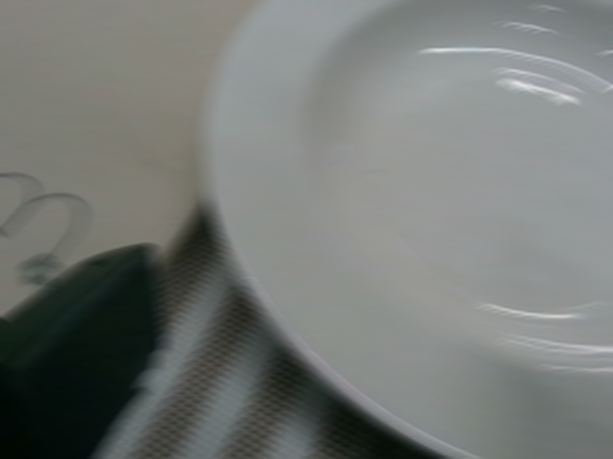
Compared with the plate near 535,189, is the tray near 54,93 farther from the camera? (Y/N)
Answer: Y
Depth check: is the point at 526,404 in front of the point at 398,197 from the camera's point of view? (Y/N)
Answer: Y
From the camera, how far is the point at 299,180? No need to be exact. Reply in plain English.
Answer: The point at 299,180 appears at a camera distance of 14 centimetres.
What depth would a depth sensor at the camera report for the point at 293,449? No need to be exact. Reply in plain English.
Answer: The estimated depth of the point at 293,449 from the camera is 13 centimetres.
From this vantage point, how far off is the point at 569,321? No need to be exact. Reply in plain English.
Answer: The estimated depth of the point at 569,321 from the camera is 14 centimetres.
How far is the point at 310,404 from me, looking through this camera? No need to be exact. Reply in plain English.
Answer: The point at 310,404 lies at roughly 14 centimetres from the camera.
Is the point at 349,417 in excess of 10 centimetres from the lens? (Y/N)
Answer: Y
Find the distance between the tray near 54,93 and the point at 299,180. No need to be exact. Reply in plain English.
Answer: As the crow flies, the tray near 54,93 to the point at 299,180 is 12 centimetres.
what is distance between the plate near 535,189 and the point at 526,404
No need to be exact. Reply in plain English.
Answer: distance from the plate near 535,189 to the point at 526,404 is roughly 8 centimetres
